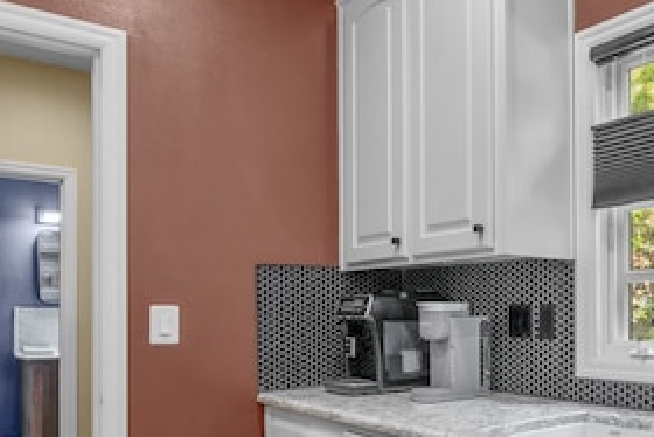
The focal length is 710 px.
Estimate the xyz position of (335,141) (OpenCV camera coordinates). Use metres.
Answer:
(0.05, -0.30, 2.98)

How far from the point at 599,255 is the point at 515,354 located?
1.60 feet

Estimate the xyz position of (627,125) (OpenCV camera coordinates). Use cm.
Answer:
(89, -28, 204)

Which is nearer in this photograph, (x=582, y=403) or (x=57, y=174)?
(x=582, y=403)

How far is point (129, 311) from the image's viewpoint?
8.24 feet

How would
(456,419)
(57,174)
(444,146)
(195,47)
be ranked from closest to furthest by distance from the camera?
1. (456,419)
2. (444,146)
3. (195,47)
4. (57,174)

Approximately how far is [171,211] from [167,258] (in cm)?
16

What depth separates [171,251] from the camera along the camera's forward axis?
2613 mm

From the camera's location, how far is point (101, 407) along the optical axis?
244 centimetres

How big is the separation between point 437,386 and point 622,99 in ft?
3.82

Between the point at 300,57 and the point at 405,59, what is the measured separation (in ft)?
1.82

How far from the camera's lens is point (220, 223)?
8.89 ft

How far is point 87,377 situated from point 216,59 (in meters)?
2.55

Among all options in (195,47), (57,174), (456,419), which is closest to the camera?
(456,419)

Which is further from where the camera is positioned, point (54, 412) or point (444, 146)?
point (54, 412)

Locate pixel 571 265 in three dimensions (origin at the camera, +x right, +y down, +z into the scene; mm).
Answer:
(798, 147, 2241)

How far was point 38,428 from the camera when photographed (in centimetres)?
529

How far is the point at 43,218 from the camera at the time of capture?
6330 millimetres

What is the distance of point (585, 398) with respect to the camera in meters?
2.12

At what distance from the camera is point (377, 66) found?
2706mm

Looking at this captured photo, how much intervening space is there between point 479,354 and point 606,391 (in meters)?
0.53

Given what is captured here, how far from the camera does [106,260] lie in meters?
2.50
